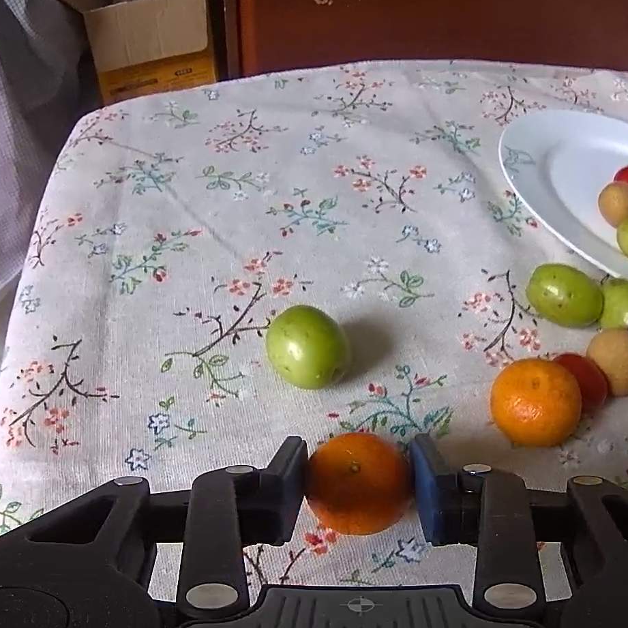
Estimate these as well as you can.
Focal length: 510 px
Compared with the red tomato at pixel (585, 378), which side edge of the frame is the green fruit at pixel (306, 347) closer to, left or right? left
If the photo were rotated 90 degrees counterclockwise, would the brown longan appear below or above the green fruit at pixel (306, 347)? above
Reading the picture as a north-up map, is the brown longan further south than the orange mandarin at pixel (359, 491)? no
Pushing the brown longan away from the orange mandarin at pixel (359, 491): right or left, camera view? right
